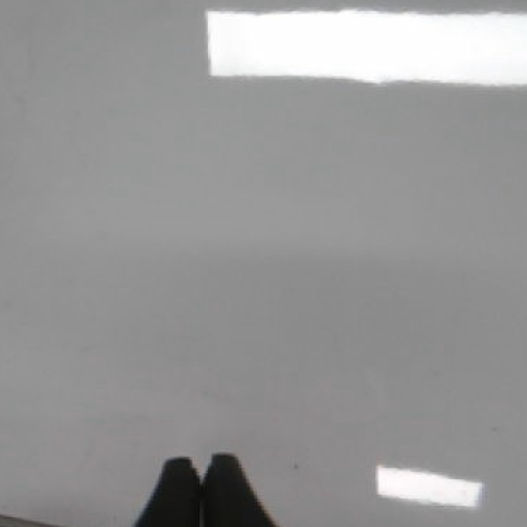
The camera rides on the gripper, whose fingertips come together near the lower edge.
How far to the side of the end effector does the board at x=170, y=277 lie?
0.3 inches to the left to line up with the board at x=170, y=277.

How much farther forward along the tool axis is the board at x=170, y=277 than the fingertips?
It's 2.5 inches.

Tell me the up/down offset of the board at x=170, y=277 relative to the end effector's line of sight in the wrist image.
Looks like 0.8 inches up.

